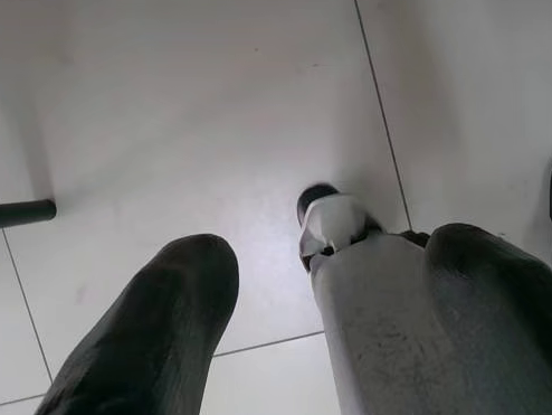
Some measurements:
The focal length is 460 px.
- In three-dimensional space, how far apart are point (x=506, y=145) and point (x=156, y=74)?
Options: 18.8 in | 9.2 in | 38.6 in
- 18.8 in
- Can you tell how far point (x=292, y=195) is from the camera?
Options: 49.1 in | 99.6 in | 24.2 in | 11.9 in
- 24.2 in
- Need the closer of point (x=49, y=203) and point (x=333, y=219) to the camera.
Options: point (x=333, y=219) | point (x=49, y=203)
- point (x=333, y=219)
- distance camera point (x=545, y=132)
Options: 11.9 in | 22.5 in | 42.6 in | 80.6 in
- 22.5 in
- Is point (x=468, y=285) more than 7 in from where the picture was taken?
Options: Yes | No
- No
